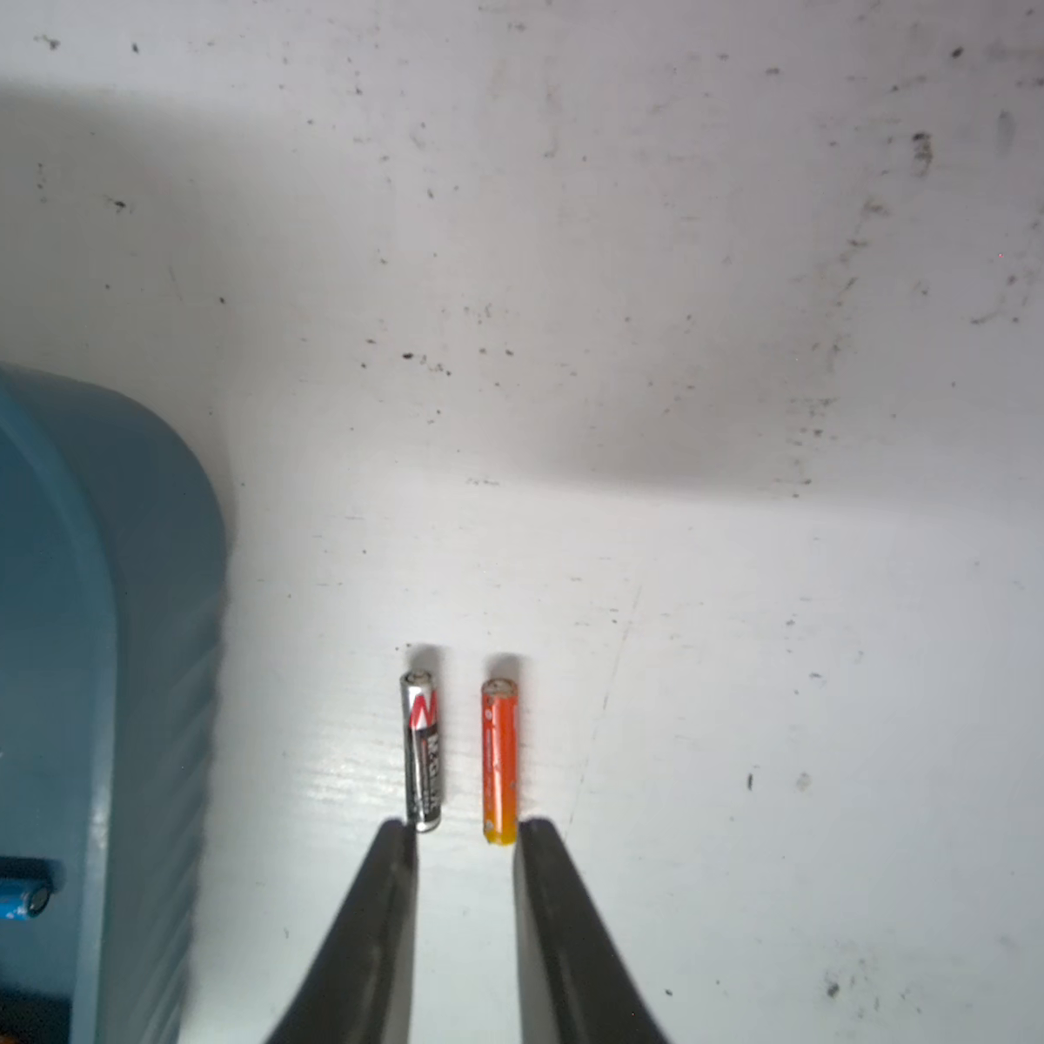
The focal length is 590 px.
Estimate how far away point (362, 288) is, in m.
0.15
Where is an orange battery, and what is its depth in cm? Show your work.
Location: (499, 698)
Edges: (499, 679), (499, 844)
Apparent size = 844 − 679 = 165 px
True size ≈ 4.4 cm
Distance = focal length × true size ÷ apparent size = 590 × 4.4 ÷ 165 = 15.7 cm
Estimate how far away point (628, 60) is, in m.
0.14
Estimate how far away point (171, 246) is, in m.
0.15
